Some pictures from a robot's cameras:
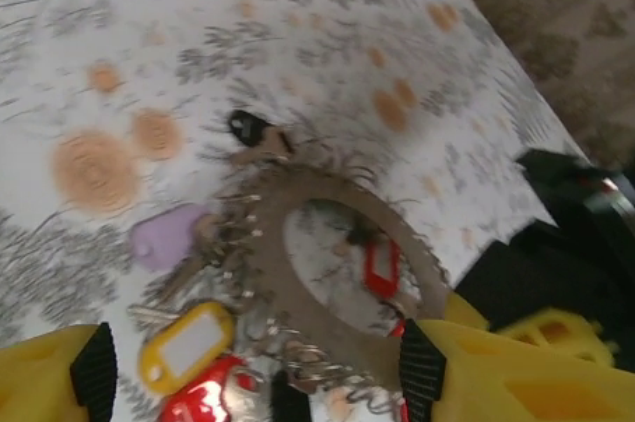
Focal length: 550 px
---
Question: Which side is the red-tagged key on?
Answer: Left

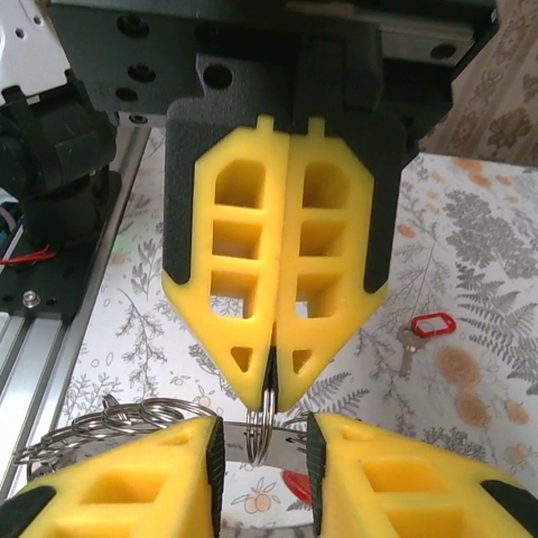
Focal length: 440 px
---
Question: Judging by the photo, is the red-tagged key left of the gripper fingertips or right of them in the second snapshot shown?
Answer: Right

